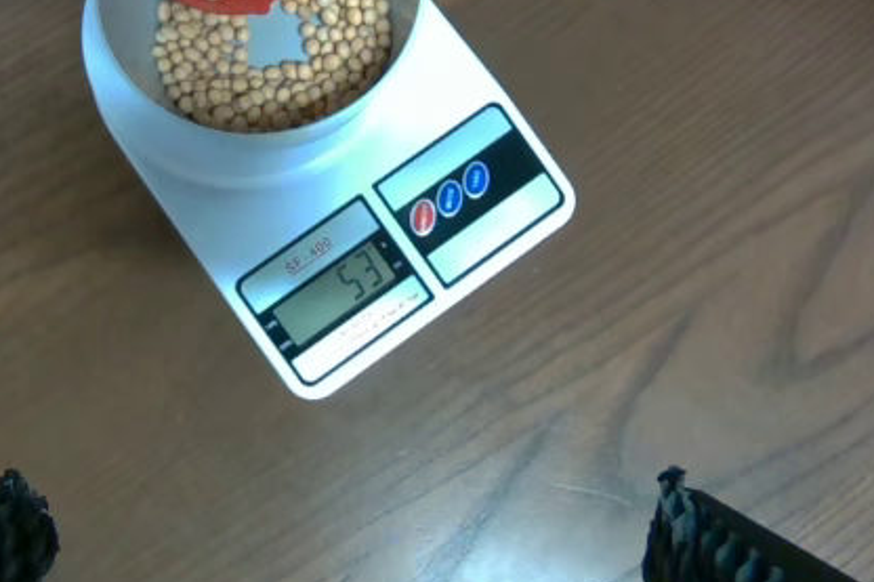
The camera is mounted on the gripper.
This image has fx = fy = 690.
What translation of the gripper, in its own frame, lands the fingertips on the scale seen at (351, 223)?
0.1 cm to the left / 3.4 cm down / 20.6 cm forward.
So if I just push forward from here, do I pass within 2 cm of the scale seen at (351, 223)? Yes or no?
No.
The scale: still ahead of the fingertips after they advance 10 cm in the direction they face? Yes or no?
Yes.
